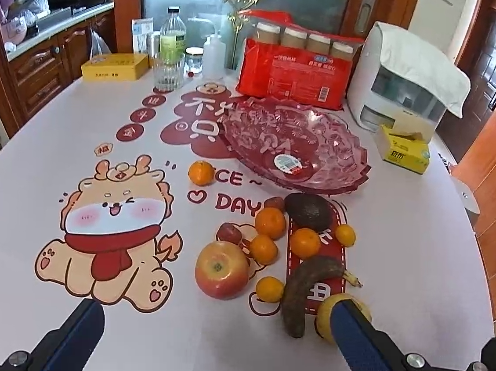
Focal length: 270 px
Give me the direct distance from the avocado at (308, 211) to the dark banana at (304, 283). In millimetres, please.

~108 mm

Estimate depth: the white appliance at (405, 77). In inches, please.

~16.9 in

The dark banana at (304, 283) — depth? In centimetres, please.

~32.1 cm

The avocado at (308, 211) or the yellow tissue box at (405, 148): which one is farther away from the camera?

the yellow tissue box

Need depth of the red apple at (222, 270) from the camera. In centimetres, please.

~30.1 cm

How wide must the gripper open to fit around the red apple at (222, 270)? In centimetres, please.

~6.2 cm

